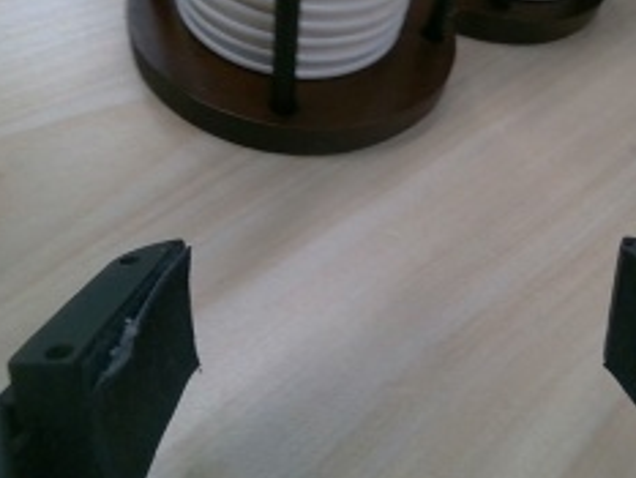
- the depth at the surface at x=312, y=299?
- Approx. 14.8 centimeters.
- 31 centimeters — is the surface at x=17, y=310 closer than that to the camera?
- Yes.
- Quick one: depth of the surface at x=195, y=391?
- Approx. 13.2 centimeters.
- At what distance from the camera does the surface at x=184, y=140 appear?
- Approx. 17.2 centimeters.
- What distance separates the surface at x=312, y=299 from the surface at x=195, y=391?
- Approx. 3.6 centimeters.
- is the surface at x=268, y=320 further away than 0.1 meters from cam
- Yes.
